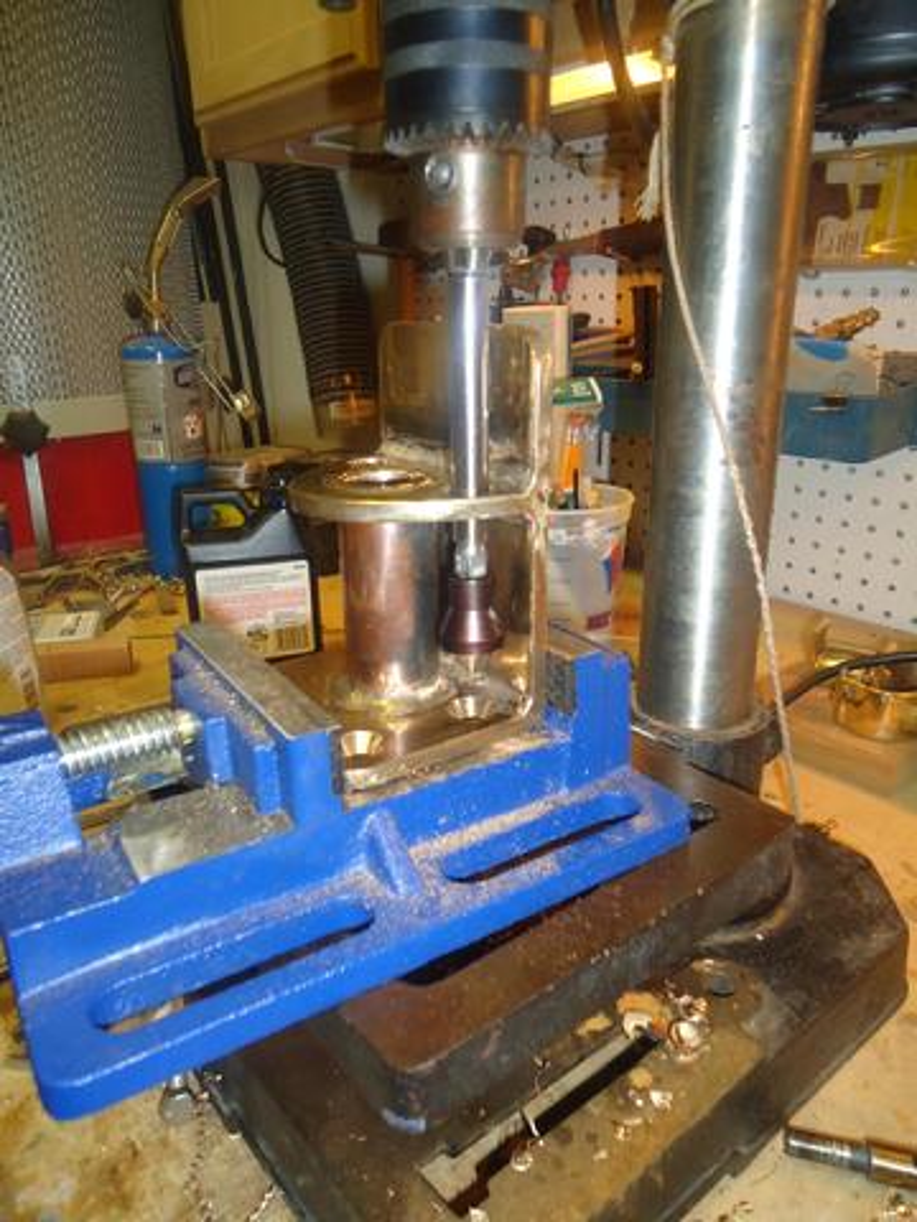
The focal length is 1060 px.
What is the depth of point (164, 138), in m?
0.946
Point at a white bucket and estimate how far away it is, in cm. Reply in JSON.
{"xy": [587, 561], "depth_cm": 65.1}
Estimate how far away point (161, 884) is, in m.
0.361
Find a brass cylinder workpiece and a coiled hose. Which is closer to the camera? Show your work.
Brass cylinder workpiece: at (390, 614), depth ≈ 43.4 cm
Coiled hose: at (327, 299), depth ≈ 97.4 cm
Comparison: 43.4 < 97.4
Closer to the camera: brass cylinder workpiece
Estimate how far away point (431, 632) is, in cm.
44.7
